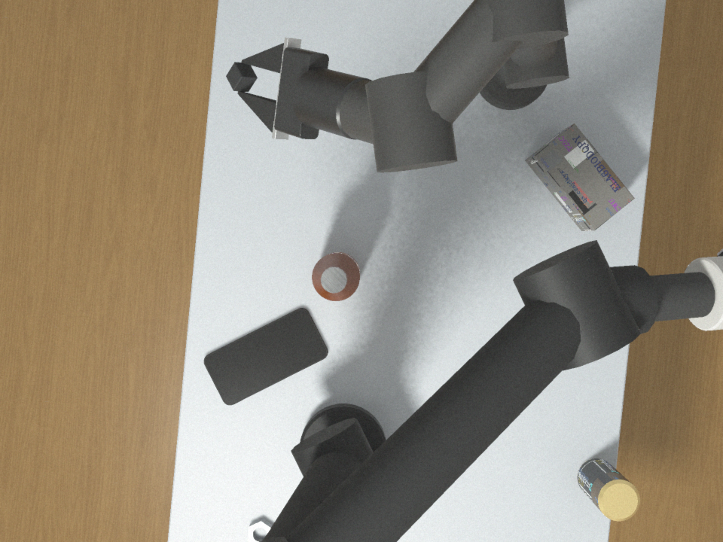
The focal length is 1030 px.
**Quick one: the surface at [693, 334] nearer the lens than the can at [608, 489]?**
Nope.

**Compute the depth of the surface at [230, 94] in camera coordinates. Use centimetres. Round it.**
141

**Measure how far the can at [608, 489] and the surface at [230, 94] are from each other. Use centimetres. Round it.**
72

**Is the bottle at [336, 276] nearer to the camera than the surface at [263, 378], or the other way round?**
bottle at [336, 276]

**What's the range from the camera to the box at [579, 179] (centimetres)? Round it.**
133

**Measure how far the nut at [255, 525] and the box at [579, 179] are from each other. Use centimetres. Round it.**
64

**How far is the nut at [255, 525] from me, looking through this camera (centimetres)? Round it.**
141

